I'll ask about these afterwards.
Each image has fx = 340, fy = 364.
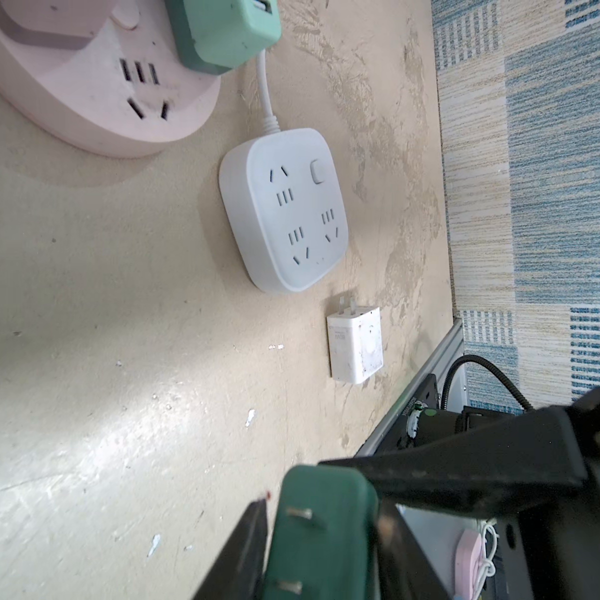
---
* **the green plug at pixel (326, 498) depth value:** 9cm.
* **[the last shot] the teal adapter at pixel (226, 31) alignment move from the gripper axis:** Left 4cm; up 12cm.
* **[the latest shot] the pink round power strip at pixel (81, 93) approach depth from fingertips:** 9cm.
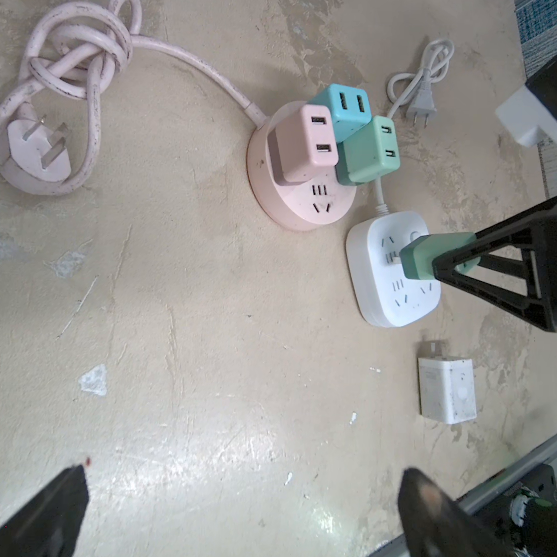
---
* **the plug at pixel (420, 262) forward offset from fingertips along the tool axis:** 18cm.
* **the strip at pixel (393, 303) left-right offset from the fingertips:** Right 14cm.
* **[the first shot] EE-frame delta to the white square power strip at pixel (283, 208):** Left 2cm; up 3cm; forward 16cm.
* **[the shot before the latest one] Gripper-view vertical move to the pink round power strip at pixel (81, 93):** Up.
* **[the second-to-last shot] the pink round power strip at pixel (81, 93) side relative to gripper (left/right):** Left.
